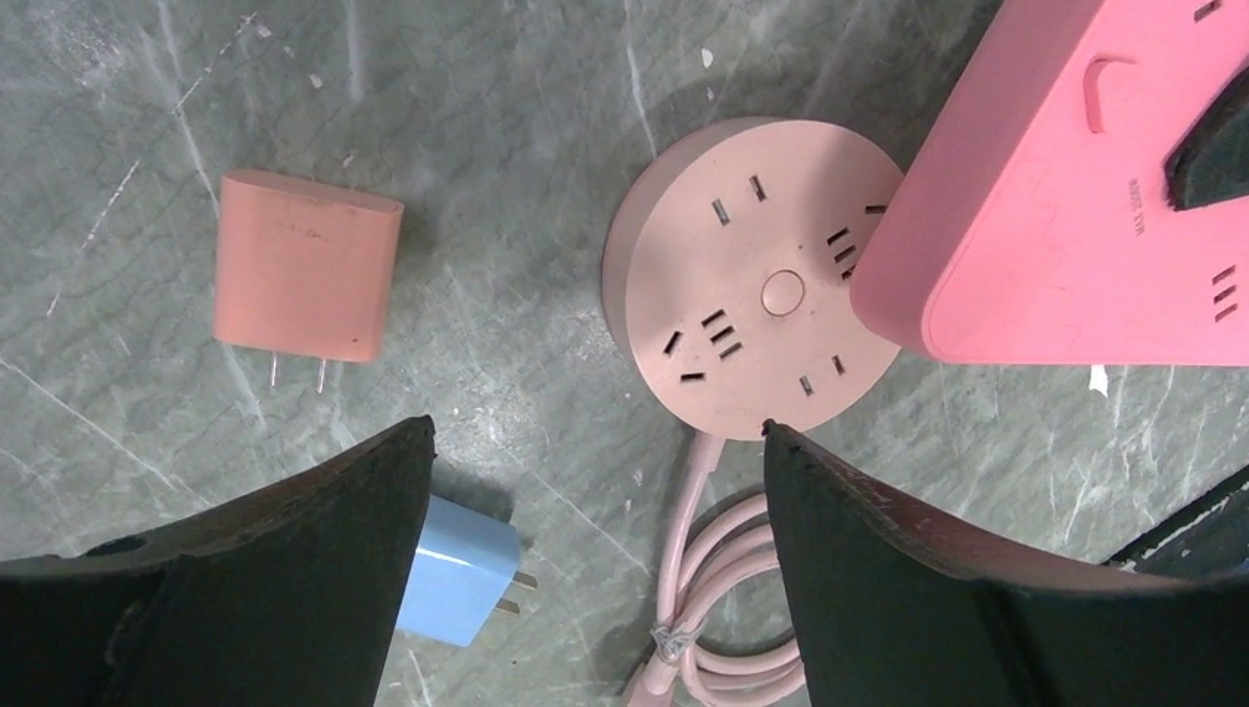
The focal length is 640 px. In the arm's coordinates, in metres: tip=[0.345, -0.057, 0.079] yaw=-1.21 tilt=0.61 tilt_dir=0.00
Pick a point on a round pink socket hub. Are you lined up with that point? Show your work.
Round pink socket hub: pixel (747, 217)
Going straight down, the gripper lands at: (556, 345)
Error right in the picture ≈ 0.051 m
Error up in the picture ≈ 0.045 m
Picture right, in the arm's axes = (cos(yaw), sin(yaw)) = (cos(-1.21), sin(-1.21)) = (0.353, -0.936)
Picture up, in the arm's axes = (-sin(yaw), cos(yaw)) = (0.936, 0.353)
Move = error right · picture right + error up · picture up = 0.051 · (0.353, -0.936) + 0.045 · (0.936, 0.353) = (0.060, -0.032) m
Target = tip + move = (0.345, -0.057) + (0.060, -0.032) = (0.405, -0.089) m
Distance to move = √(0.060² + (-0.032)²) = 0.068 m
Lined up (within 0.02 m)? 0.068 ≥ 0.02, so no
